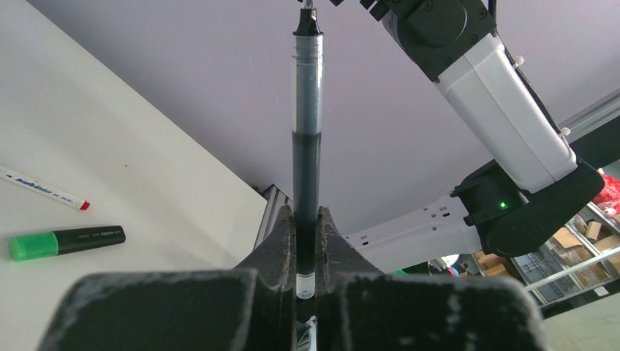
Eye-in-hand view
Operator: Of the spot at pixel (144, 33) and the spot at pixel (574, 221), which lies nearer to the camera?
Robot: spot at pixel (144, 33)
Operator: Which of these two is further from the camera: the spot at pixel (534, 175), the spot at pixel (530, 257)?
Robot: spot at pixel (530, 257)
Operator: From this vantage point, how far off is the spot at pixel (330, 51) in inches?
Robot: 23.0
Operator: Which is nearer to us in this shot, the spot at pixel (297, 116) or the spot at pixel (47, 34)?
Robot: spot at pixel (297, 116)
Operator: How much is the distance from the spot at pixel (530, 257) to the spot at pixel (144, 33) in inches?
Robot: 161.4
Operator: How far is it from the spot at pixel (534, 175) over to the spot at pixel (47, 34) in inches?
Robot: 28.0
